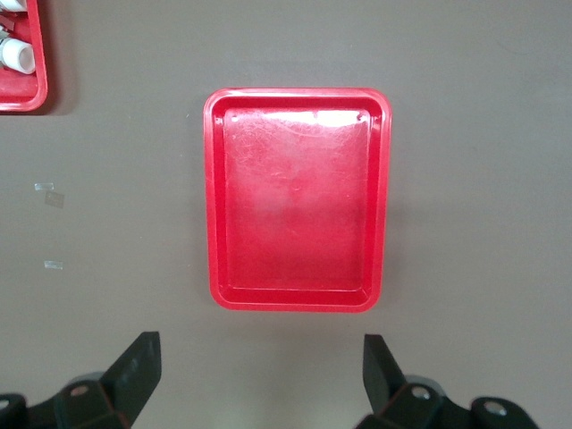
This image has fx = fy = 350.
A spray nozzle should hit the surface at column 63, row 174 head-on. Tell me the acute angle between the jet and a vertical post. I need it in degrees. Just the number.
0
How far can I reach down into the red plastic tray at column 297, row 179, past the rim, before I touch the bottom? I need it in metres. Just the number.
0.03
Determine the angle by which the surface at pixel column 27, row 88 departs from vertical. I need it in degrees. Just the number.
86
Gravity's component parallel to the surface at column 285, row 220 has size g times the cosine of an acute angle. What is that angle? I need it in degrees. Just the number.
90
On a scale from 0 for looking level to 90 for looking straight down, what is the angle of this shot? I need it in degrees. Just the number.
79
